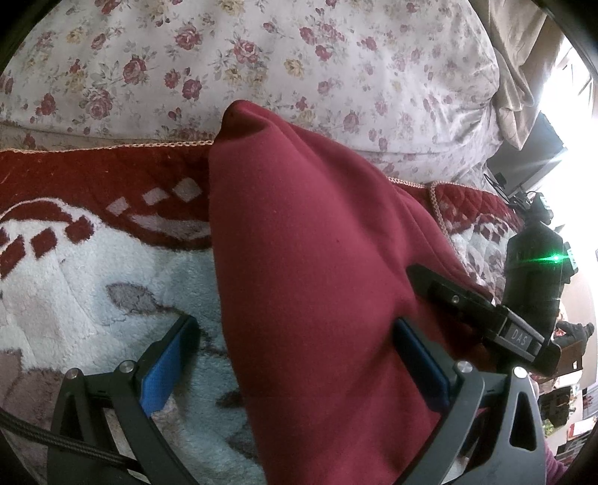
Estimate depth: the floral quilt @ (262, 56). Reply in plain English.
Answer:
172 millimeters or so.
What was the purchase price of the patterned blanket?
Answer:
The photo cannot show that.
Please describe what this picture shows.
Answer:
A gripper's black fingers with blue pads surround a piece of dark red fabric, which lies on a patterned red and pale blanket in front of a white floral cushion or pillow, with a second gripper-like device at the right.
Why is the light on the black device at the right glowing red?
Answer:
The light on that device is glowing green, not red.
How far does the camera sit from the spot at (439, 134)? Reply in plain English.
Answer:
About 340 millimeters from the camera.
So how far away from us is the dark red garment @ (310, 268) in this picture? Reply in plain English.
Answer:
98 millimeters.
